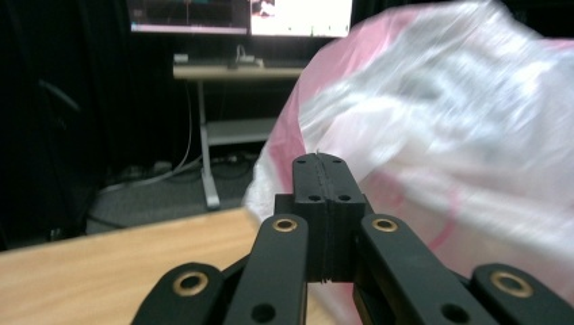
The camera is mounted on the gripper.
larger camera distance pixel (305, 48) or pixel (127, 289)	pixel (305, 48)
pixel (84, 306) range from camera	0.3 m
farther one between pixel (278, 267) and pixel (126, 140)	pixel (126, 140)
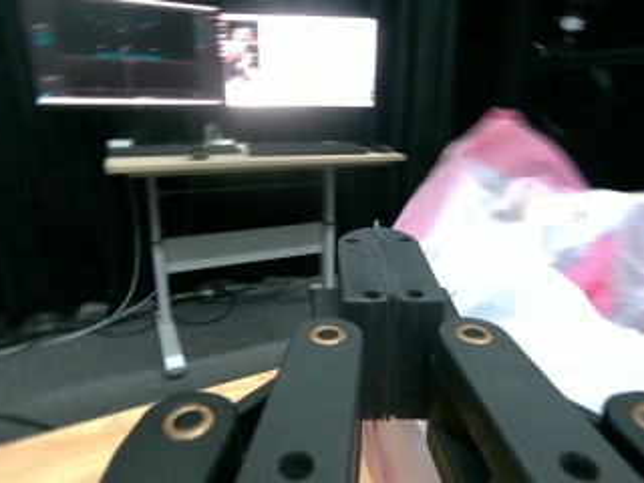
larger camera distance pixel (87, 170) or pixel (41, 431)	pixel (87, 170)
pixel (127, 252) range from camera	1.8 m
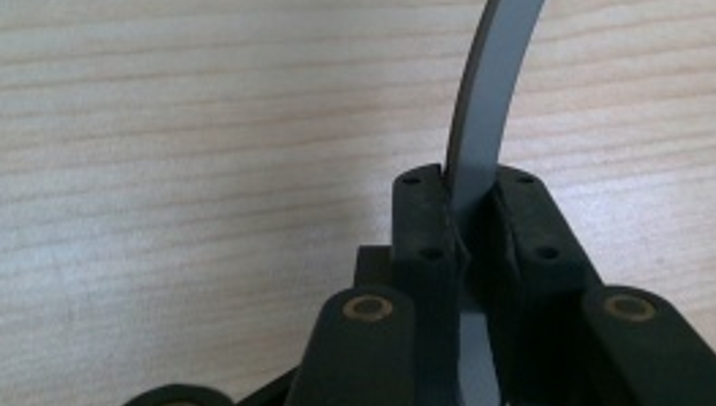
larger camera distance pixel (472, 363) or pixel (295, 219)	pixel (295, 219)
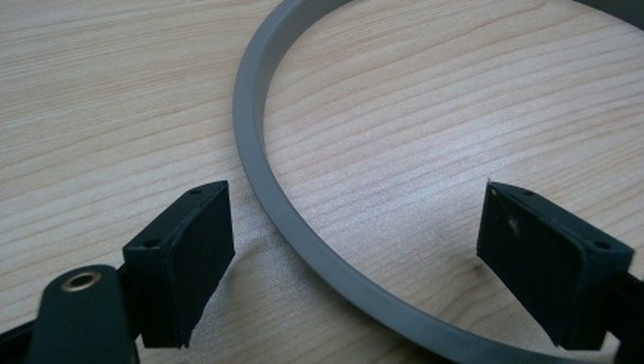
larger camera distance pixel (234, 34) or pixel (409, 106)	pixel (234, 34)
